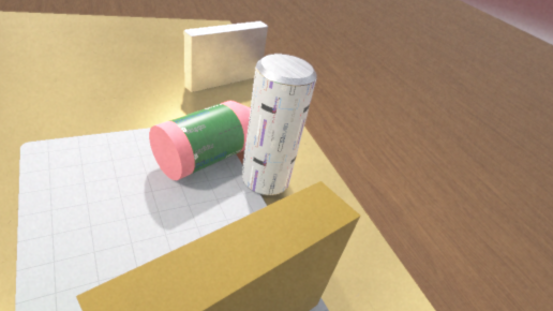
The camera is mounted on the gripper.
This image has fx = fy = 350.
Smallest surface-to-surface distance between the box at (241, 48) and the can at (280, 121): 17.8 cm
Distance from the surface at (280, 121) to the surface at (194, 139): 9.0 cm
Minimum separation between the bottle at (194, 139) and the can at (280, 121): 1.2 cm
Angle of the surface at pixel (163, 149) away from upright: 0°
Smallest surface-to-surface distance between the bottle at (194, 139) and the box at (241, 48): 10.8 cm
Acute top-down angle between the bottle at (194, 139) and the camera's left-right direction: 45°
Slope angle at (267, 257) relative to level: 0°
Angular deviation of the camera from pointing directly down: 53°
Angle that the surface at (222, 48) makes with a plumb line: 0°
